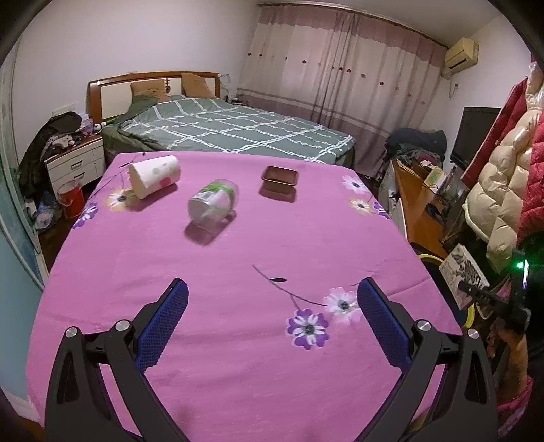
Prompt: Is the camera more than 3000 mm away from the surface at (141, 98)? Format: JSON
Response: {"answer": false}

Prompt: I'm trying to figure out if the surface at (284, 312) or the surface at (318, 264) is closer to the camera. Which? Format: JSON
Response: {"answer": "surface at (284, 312)"}

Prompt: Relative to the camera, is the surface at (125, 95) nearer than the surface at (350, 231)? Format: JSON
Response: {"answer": false}

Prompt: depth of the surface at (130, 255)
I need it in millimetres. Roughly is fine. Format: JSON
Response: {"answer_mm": 224}

